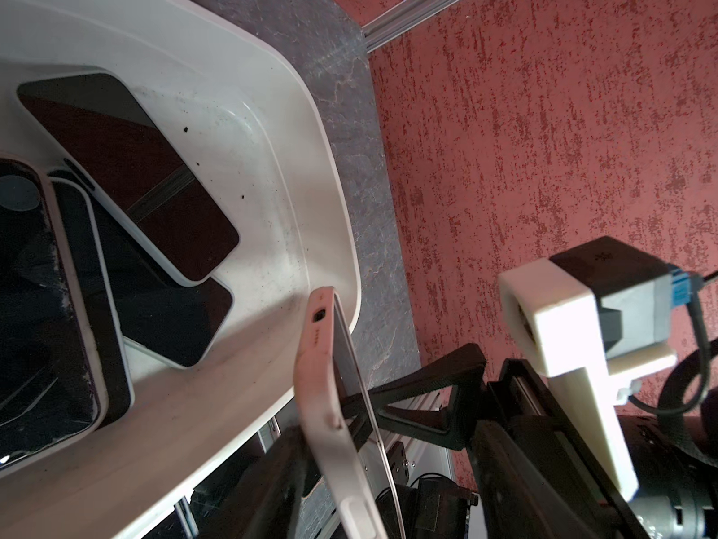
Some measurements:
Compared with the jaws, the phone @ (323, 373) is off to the left.
